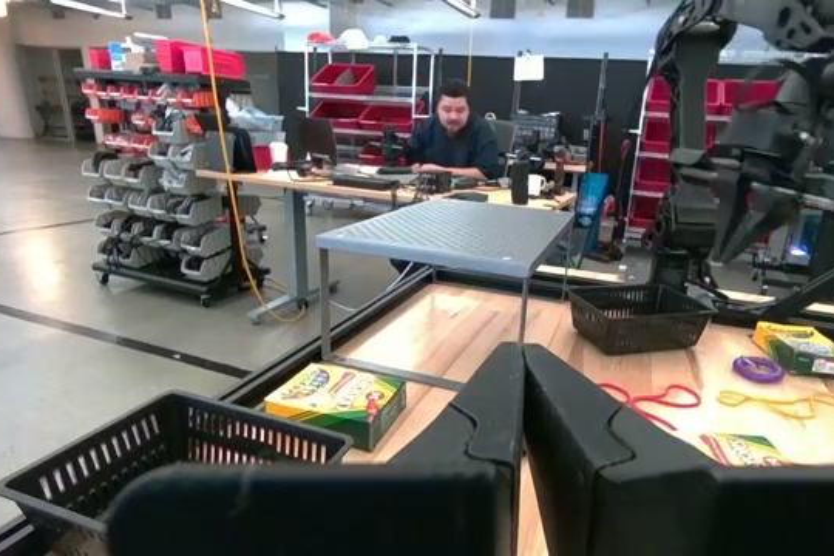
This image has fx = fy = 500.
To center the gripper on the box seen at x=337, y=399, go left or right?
Left

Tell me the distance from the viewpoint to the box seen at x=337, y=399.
414 millimetres

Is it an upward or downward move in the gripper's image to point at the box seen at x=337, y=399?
Down

